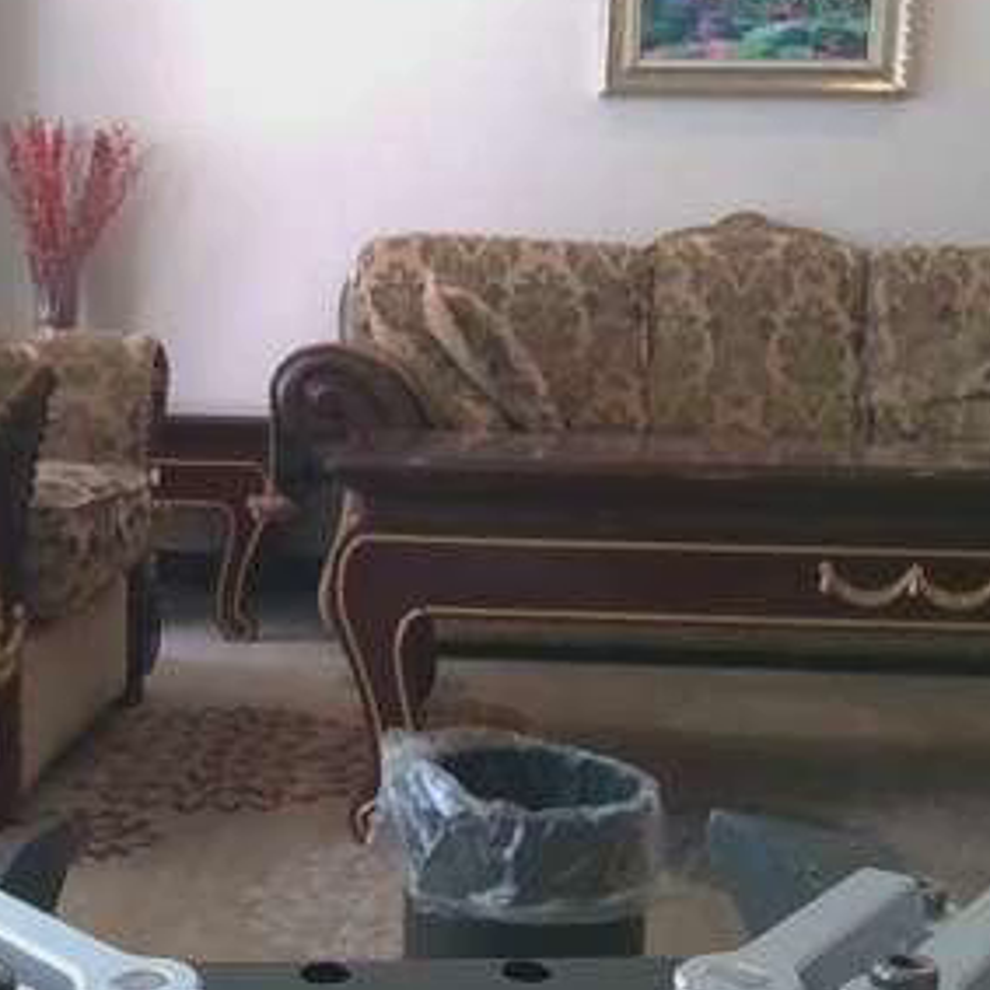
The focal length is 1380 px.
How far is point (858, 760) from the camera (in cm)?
211.1
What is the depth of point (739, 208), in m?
3.478
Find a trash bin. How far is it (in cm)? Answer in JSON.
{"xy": [522, 837], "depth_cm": 106.6}
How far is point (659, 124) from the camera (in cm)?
347.3
